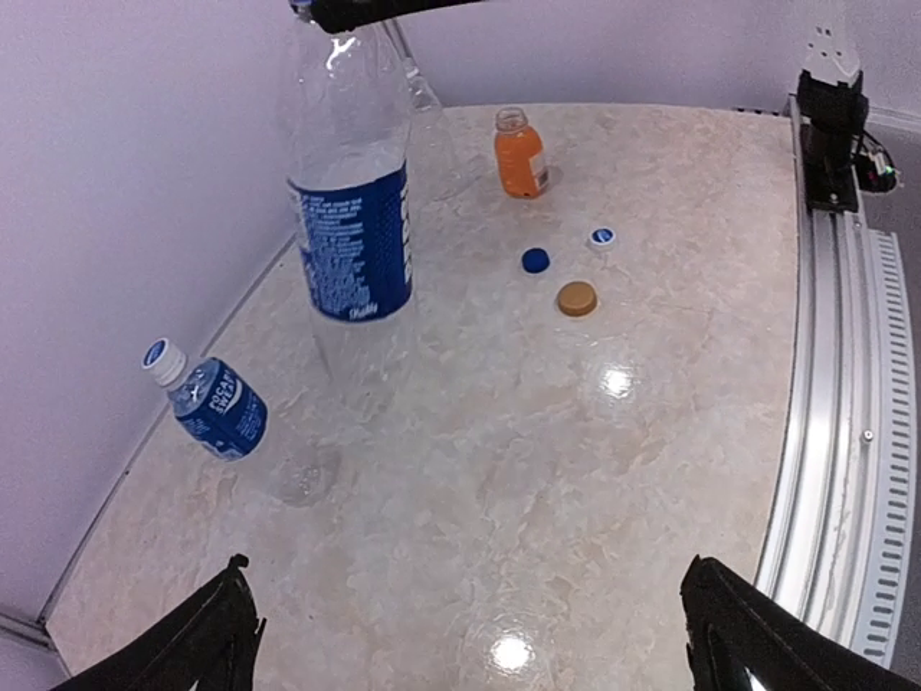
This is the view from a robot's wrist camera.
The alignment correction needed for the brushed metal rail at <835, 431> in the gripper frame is 0.313 m to the right and 0.128 m down.
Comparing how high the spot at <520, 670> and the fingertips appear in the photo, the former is lower.
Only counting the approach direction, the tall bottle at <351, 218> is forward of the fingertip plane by 0.122 m.
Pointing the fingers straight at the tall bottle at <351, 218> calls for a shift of 0.042 m to the left and 0.050 m up.
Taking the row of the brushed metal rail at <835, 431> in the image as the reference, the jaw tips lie below it.
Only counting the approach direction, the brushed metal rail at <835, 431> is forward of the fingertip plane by 0.213 m.
